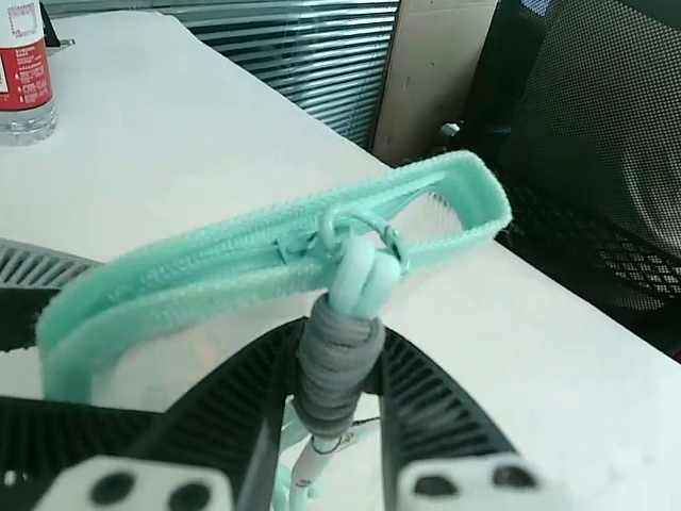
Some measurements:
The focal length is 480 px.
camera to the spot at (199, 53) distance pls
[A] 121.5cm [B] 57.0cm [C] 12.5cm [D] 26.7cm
B
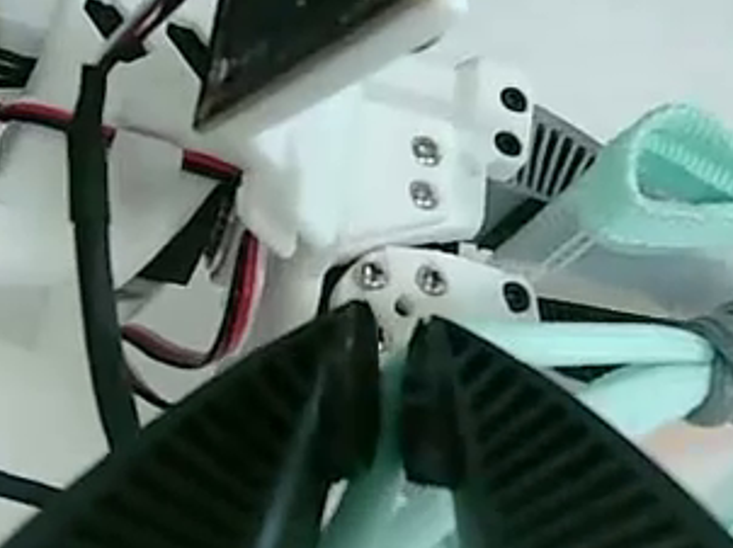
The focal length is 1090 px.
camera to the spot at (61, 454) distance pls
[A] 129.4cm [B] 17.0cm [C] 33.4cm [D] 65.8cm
C
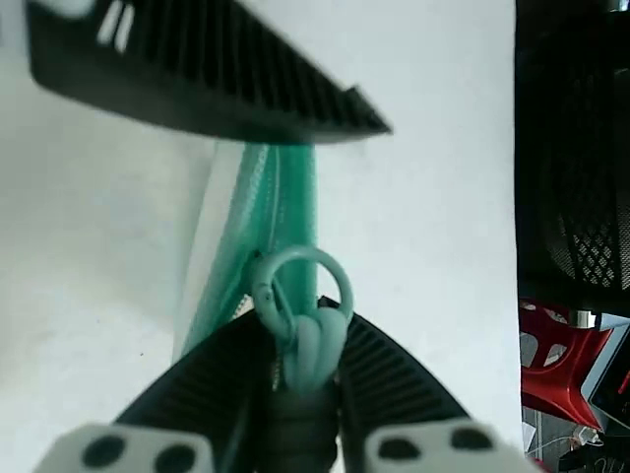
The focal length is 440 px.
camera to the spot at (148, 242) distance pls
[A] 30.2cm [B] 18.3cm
A
